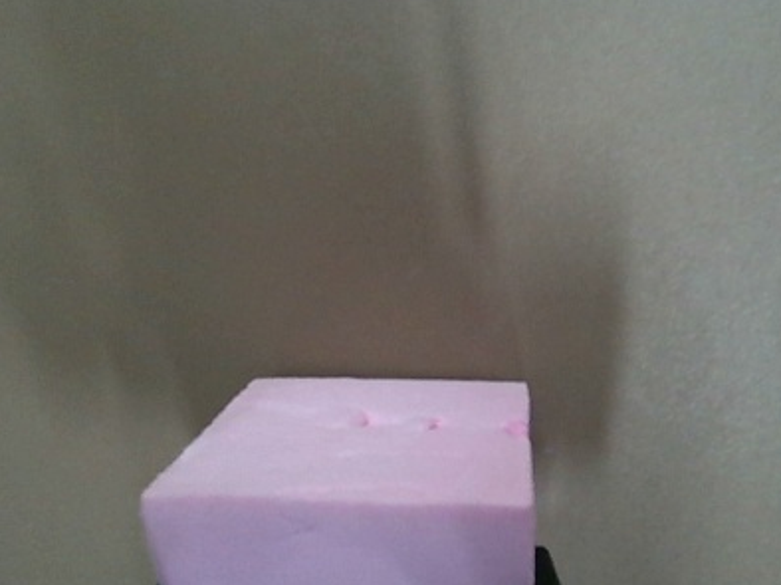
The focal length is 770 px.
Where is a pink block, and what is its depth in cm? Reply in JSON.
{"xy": [341, 526], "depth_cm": 11.8}
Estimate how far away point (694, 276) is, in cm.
15.6
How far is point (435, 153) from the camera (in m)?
0.159
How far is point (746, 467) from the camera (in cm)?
16.4
